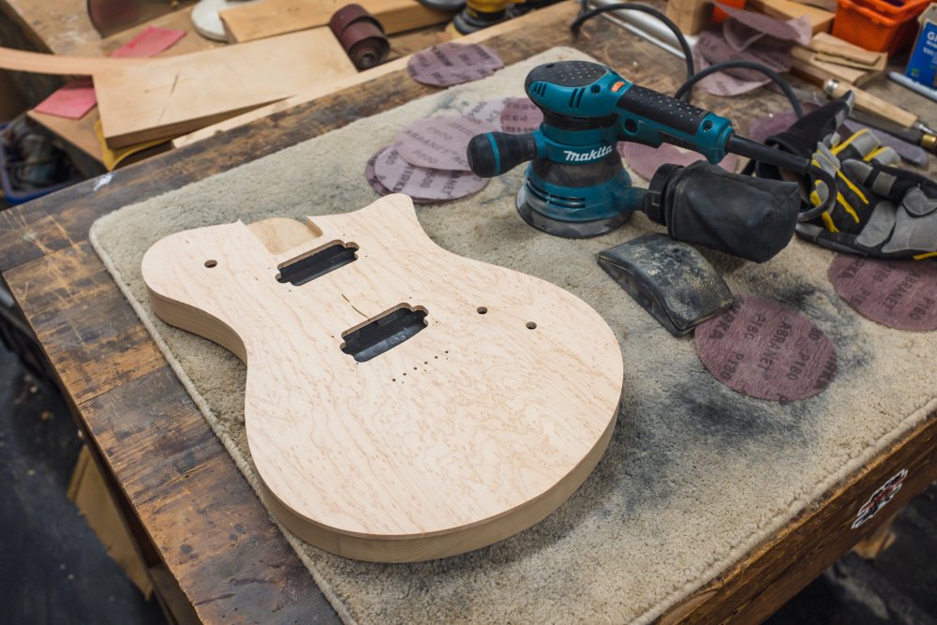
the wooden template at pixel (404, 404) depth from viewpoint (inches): 44.2
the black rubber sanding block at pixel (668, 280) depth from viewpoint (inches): 49.9
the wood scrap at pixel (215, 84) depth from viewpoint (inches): 65.8
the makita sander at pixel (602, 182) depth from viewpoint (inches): 53.0
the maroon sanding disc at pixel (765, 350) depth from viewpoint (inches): 48.8
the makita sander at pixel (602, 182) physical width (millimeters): 143
